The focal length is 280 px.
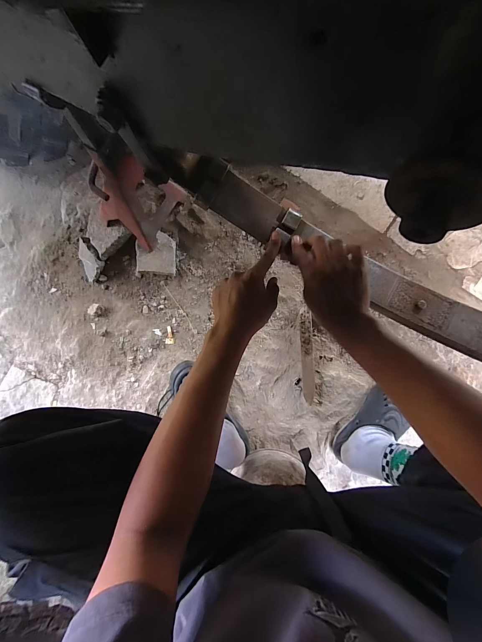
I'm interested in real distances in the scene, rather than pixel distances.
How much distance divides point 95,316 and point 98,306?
1.20 inches

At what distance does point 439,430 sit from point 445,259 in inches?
22.60

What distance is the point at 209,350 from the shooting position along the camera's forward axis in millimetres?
361

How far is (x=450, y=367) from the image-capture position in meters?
0.652

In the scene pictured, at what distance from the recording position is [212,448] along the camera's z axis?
13.23 inches

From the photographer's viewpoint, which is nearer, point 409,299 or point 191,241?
point 409,299

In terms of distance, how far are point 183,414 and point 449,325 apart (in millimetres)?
427

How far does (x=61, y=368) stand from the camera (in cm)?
72.9

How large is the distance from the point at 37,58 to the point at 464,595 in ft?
2.249

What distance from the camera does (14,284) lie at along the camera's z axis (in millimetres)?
755

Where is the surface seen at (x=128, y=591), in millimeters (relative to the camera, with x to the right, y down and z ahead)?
(-91, 219, 223)

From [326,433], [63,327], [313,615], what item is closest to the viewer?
[313,615]

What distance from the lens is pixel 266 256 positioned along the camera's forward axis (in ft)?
1.369

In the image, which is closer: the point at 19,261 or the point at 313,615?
the point at 313,615

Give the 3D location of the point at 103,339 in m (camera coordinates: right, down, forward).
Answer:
(-0.361, 0.048, 0.729)

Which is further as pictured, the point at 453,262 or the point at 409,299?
the point at 453,262

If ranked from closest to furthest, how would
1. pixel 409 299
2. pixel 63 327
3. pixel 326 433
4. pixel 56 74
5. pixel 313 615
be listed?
pixel 313 615 → pixel 56 74 → pixel 409 299 → pixel 326 433 → pixel 63 327

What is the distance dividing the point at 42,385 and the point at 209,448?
2.031 ft

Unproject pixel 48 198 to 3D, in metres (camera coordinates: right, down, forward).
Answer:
(-0.542, -0.346, 0.780)

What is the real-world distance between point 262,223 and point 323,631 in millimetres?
460

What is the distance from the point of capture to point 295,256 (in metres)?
0.426

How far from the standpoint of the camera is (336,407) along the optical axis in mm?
671

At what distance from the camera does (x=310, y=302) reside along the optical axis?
1.306 feet
